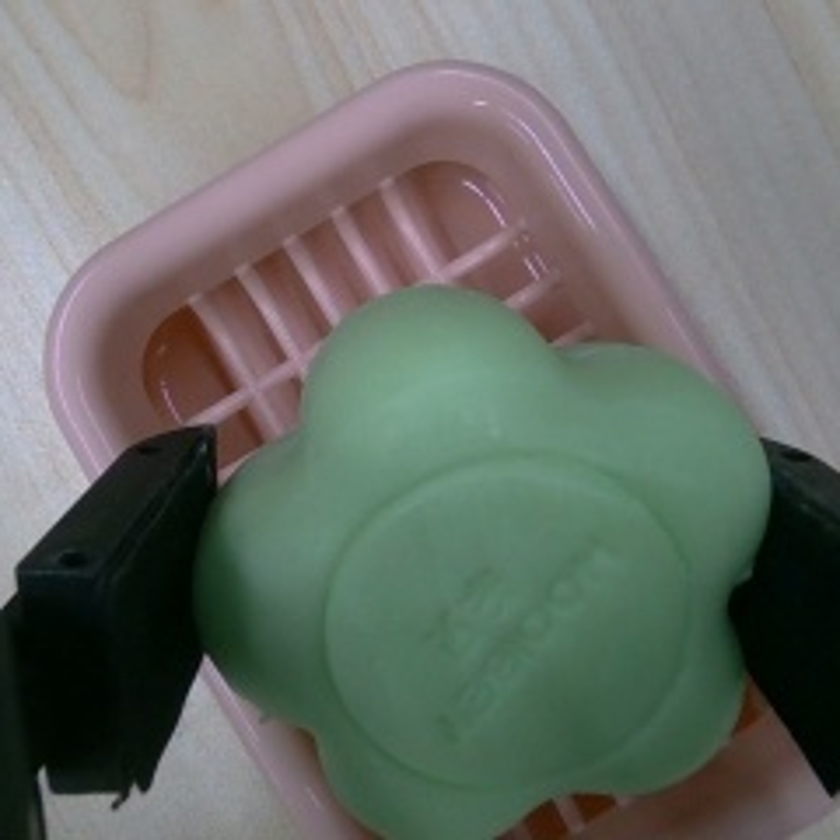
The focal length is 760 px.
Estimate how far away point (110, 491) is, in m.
0.078
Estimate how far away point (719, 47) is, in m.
0.138
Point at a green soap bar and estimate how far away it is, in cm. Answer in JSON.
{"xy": [481, 544], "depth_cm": 7.0}
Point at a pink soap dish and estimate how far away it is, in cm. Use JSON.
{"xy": [432, 187], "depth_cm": 12.1}
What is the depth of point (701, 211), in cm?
13.8
